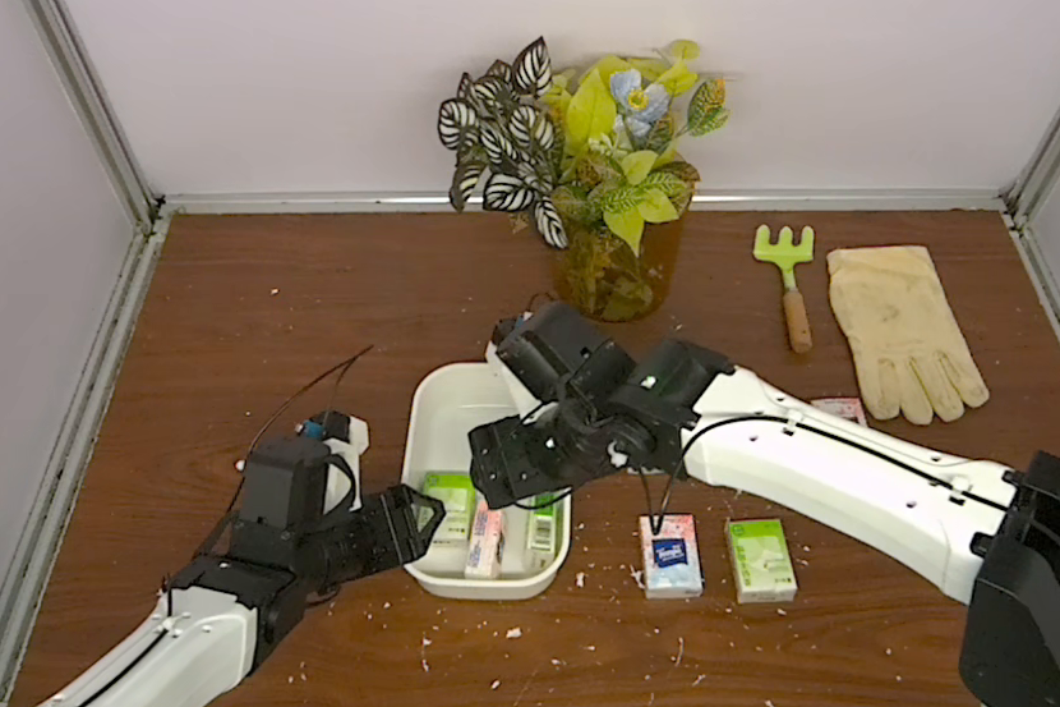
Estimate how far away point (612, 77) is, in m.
0.979
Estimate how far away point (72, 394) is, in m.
1.117
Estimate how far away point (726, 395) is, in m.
0.577
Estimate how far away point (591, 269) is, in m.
1.094
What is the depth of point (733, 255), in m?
1.180
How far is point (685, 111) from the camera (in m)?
0.995
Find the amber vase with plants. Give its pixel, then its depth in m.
(595, 148), 0.984 m
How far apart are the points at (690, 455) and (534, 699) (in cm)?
38.7
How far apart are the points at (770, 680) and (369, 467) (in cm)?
41.9
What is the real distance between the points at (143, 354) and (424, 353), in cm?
33.6
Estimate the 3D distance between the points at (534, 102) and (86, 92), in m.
0.546
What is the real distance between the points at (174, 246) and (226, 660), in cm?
74.8
